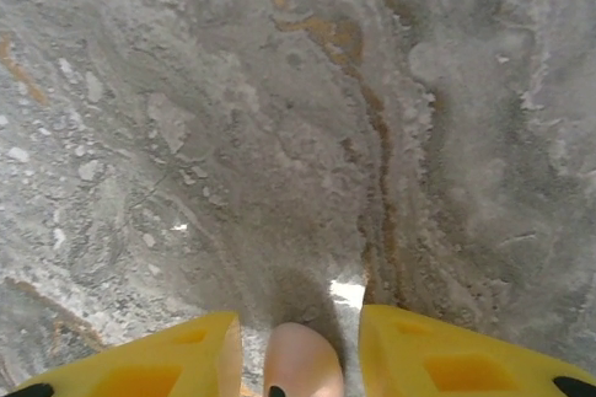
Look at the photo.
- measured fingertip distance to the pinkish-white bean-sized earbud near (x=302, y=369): 7 mm
